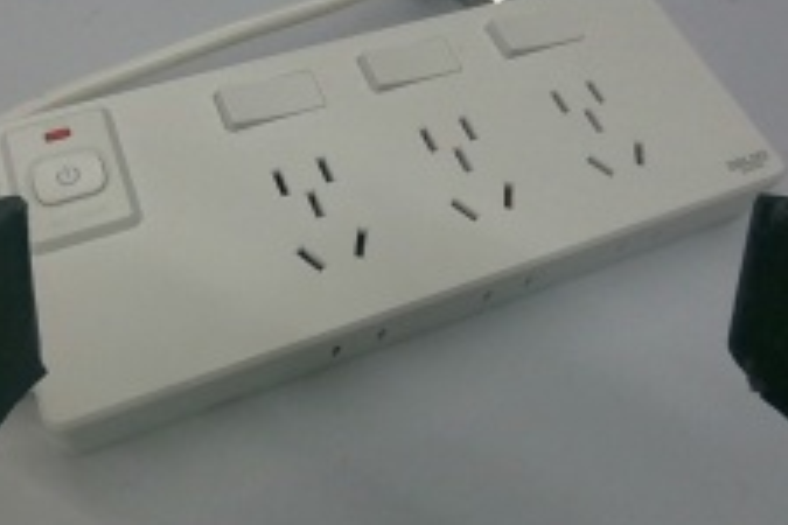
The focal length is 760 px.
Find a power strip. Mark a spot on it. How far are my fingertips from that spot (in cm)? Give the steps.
Where the fingertips would meet: at (370, 221), depth ~ 11.2 cm
Power strip: at (299, 204), depth ~ 19.9 cm
Forward = object depth - fingertip depth = 19.9 - 11.2 = 8.7 cm
Right of the fingertips ~ -1.2 cm
Down from the fingertips ~ 0.1 cm
Straight-line distance = sqrt(forward**2 + right**2 + down**2) = sqrt(8.7**2 + (-1.2)**2 + 0.1**2) = 8.8 cm
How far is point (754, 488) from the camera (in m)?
0.196
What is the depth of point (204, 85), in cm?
21.6
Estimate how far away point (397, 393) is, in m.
0.200
